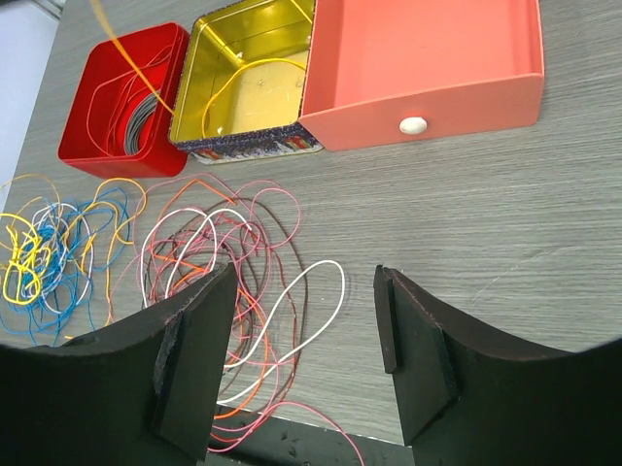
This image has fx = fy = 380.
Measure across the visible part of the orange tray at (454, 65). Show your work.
Actual size ≈ 19.0 cm
Edges: (307, 75), (543, 75)
Apparent size = 543 - 307 = 236 px
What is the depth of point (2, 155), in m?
0.71
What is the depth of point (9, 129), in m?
0.72
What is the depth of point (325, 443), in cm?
31.8
